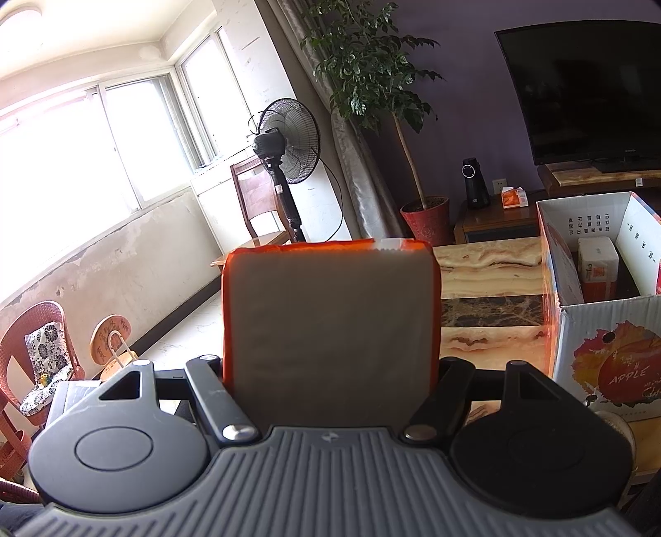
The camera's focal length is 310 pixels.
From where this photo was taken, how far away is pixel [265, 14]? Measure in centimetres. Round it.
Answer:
120 centimeters.
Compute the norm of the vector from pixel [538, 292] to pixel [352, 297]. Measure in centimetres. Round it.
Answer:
65 centimeters.
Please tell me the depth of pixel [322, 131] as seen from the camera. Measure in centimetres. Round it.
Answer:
151 centimeters.
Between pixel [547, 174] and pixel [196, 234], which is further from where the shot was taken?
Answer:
Pixel [196, 234].
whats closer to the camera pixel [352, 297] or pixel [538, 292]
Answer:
Pixel [352, 297].
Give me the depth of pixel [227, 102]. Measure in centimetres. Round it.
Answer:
232 centimeters.
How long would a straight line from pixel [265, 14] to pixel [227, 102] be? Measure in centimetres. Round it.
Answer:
125 centimeters.
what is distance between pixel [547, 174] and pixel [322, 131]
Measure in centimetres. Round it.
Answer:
116 centimeters.
